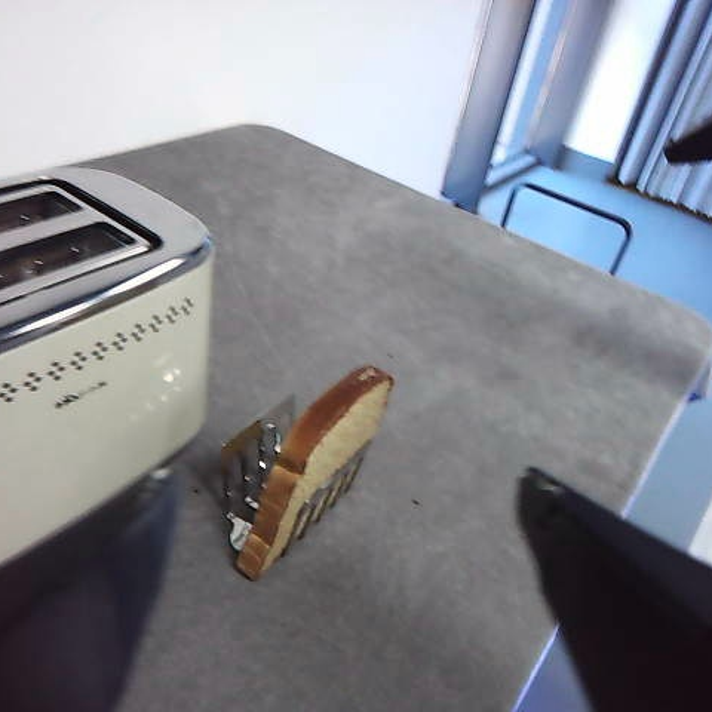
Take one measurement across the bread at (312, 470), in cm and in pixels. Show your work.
Actual size: about 15.4 cm
Opposite edges: (261, 573), (365, 366)
Size in pixels = sqrt((365 - 261)^2 + (573 - 366)^2) = 232 px
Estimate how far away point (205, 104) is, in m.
1.067
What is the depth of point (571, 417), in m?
0.629
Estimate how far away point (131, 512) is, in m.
0.111
